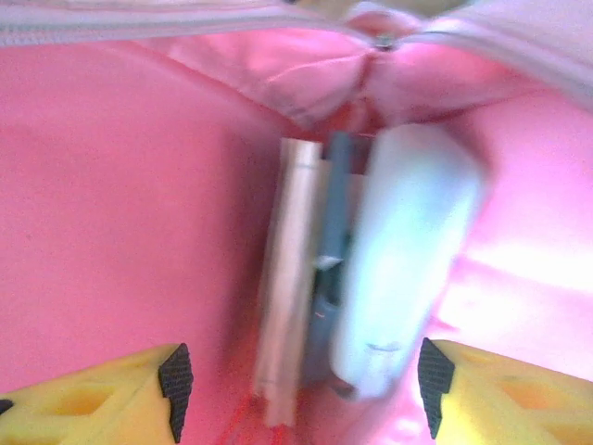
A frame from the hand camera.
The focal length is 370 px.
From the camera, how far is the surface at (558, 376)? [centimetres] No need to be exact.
7 centimetres
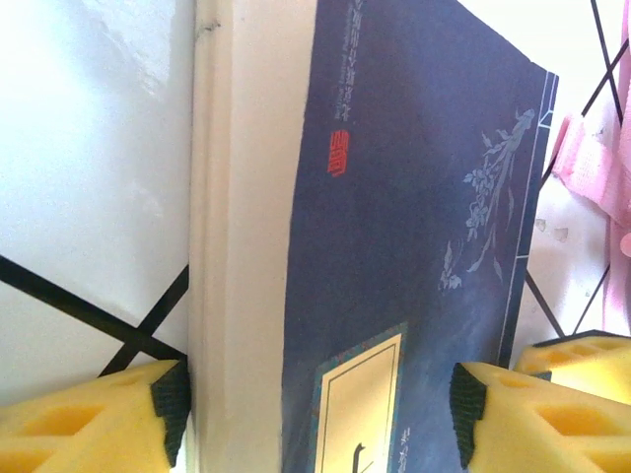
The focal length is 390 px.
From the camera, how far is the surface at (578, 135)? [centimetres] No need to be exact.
17 centimetres
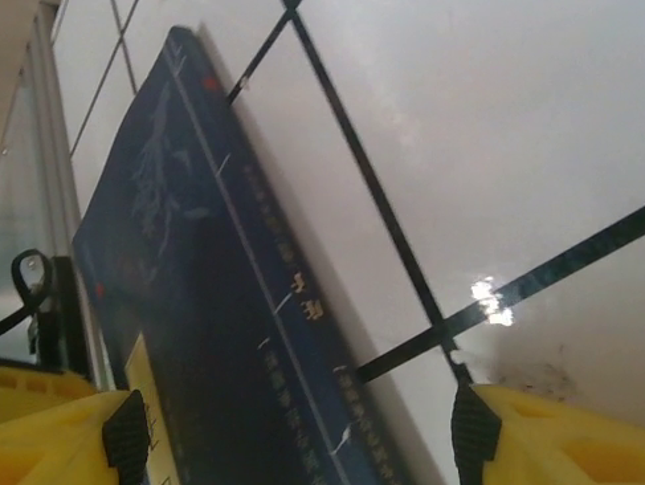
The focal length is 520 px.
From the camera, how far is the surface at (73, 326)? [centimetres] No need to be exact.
29 centimetres
